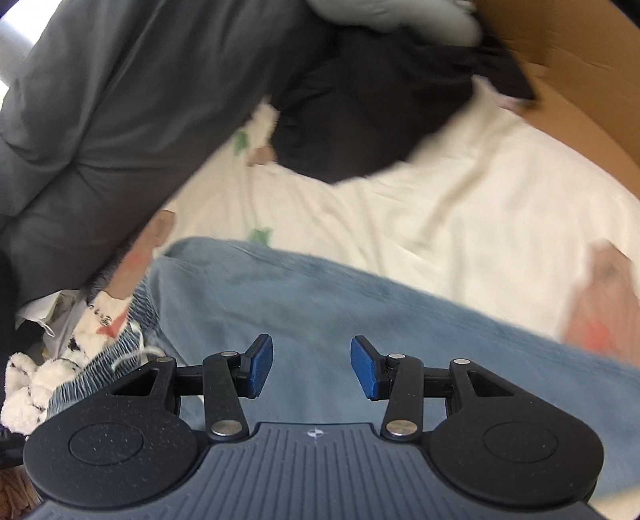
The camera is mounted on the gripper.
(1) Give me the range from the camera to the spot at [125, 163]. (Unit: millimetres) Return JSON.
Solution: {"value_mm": 374}
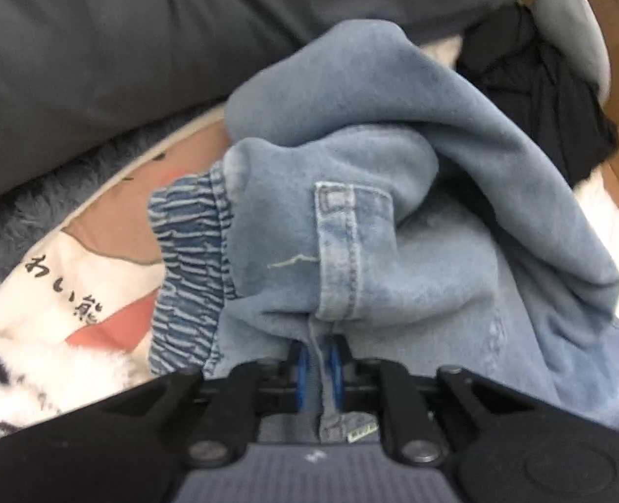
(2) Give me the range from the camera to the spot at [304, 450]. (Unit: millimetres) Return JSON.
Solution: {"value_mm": 59}
